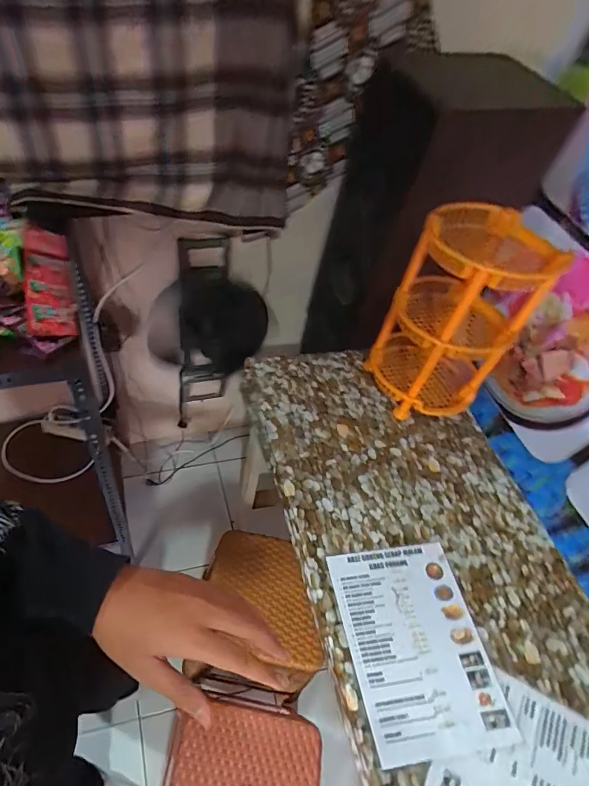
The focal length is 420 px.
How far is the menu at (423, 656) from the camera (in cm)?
66.4
